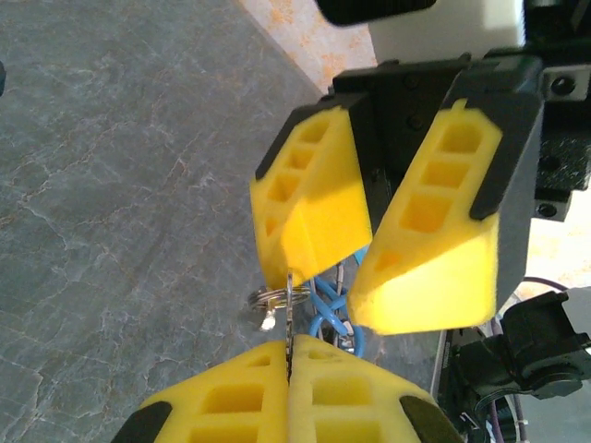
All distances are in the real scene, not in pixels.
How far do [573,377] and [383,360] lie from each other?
6.72 inches

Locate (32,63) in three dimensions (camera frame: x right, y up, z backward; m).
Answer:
(-0.220, 0.136, -0.306)

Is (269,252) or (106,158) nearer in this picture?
(269,252)

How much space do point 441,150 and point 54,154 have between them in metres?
0.286

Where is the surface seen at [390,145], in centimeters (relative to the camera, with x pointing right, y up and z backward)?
(4.0, 3.1, -14.5)

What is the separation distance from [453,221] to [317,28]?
665 millimetres

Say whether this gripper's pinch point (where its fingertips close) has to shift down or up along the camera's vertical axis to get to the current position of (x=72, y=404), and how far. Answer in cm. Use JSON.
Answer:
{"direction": "down", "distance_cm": 6.8}

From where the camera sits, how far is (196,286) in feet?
0.952

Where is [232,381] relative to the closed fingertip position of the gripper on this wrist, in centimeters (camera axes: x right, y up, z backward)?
(-1.3, 0.3, 2.2)

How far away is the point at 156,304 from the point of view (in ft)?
0.863

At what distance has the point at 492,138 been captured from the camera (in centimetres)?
8.8

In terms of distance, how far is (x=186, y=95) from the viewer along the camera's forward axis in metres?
0.410

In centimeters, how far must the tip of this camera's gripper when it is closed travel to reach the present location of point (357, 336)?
25.8

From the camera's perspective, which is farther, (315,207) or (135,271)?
(135,271)

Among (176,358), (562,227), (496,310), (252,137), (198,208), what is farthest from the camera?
(562,227)

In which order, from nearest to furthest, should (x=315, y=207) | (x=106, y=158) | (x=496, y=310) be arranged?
(x=496, y=310) < (x=315, y=207) < (x=106, y=158)

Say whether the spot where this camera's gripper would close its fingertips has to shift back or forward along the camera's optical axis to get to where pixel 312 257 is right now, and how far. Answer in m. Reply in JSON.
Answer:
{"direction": "forward", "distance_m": 0.025}

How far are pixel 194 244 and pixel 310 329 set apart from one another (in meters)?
0.125

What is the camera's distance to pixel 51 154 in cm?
27.4

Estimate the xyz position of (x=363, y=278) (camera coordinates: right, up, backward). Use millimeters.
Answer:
(17, -13, -86)

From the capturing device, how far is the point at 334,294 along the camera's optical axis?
343 mm

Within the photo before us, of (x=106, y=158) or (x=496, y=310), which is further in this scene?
(x=106, y=158)

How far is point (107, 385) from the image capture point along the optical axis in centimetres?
21.7

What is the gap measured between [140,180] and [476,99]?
27.9cm

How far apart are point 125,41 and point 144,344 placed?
33.2cm

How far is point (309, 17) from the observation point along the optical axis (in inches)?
25.43

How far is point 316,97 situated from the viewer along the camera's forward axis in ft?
2.061
